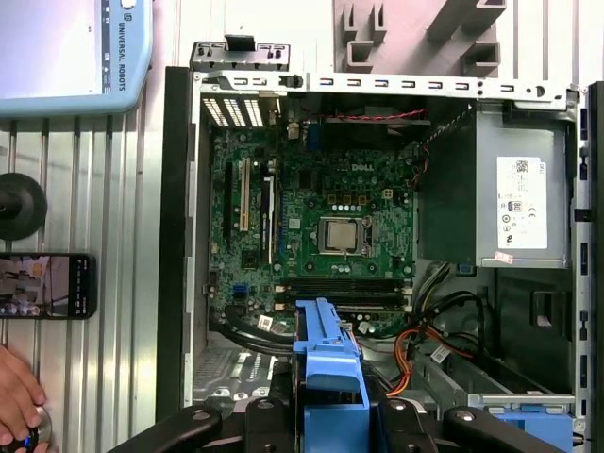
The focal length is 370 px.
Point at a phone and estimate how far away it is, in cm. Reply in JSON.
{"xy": [42, 285], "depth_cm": 44.3}
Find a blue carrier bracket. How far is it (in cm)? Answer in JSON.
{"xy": [334, 427], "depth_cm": 11.3}
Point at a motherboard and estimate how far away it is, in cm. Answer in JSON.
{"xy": [313, 219], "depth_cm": 44.7}
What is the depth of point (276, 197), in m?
0.382
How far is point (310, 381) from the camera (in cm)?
11.5
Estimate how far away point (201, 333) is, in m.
0.423
